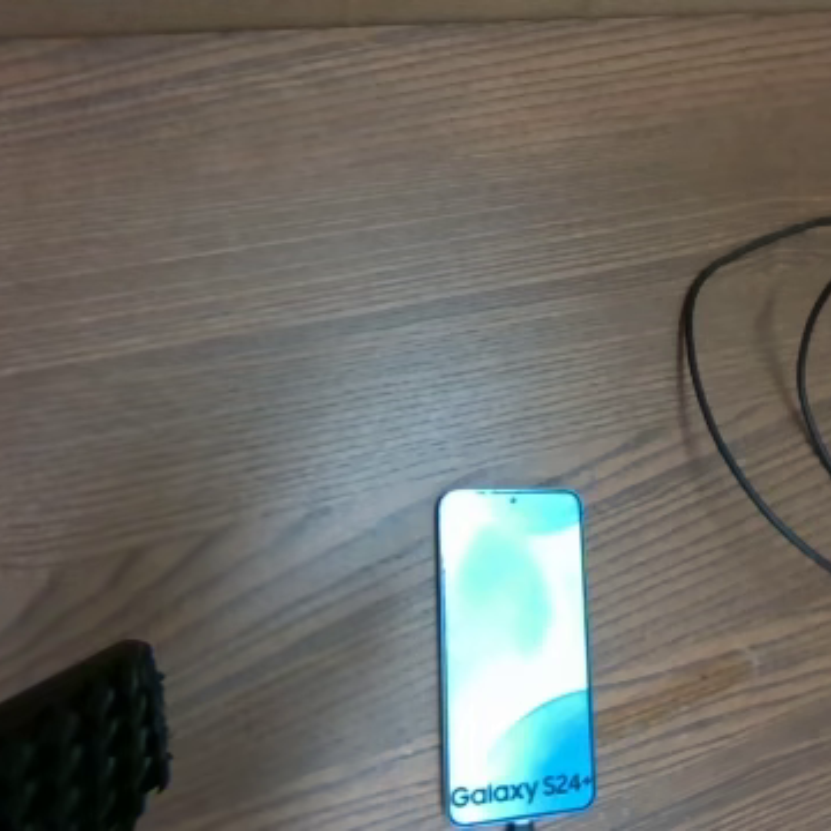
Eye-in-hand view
For the fingertips to be even with the phone at pixel (511,532), the arm must advance 245 mm.
The horizontal offset in the image from the tool tip to the phone at pixel (511,532) is 7 mm to the left.
